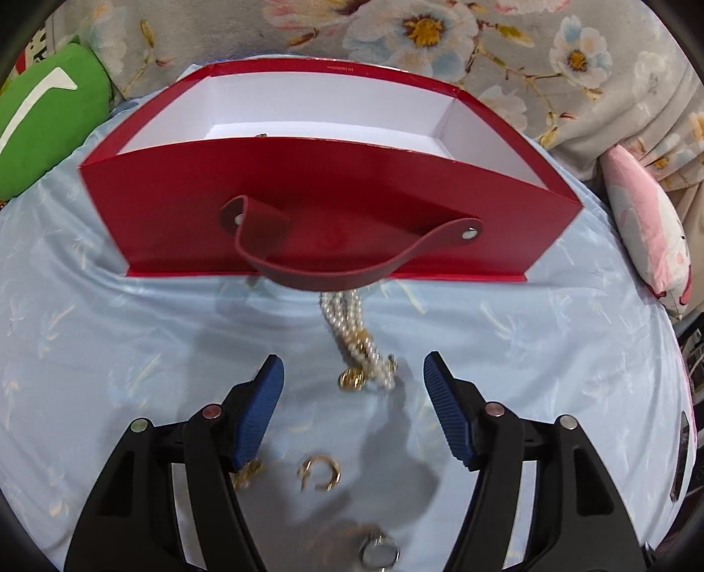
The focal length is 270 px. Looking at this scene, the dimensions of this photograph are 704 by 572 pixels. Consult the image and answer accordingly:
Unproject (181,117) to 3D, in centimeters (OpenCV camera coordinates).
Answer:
(-16.3, -16.1, 18.3)

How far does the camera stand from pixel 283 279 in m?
0.112

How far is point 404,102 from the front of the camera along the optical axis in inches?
11.20

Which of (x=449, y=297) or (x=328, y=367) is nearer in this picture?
(x=328, y=367)

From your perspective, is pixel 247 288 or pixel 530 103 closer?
pixel 247 288

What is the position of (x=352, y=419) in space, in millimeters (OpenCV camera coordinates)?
(0, 66, 123)

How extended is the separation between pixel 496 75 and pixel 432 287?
1.497ft

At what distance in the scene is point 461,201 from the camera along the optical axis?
13.1 centimetres

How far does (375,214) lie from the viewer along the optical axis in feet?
0.440

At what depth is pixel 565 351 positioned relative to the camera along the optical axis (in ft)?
0.556

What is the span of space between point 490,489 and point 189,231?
164 mm

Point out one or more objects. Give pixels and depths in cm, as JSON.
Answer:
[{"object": "pale blue palm-print sheet", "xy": [132, 343], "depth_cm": 11.8}]

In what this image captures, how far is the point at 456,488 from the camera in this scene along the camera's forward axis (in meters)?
0.106

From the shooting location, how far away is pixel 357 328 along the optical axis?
0.471ft

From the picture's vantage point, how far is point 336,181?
115 mm

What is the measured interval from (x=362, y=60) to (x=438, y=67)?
0.133m

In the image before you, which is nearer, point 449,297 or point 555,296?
point 449,297

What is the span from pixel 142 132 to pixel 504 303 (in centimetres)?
30.2
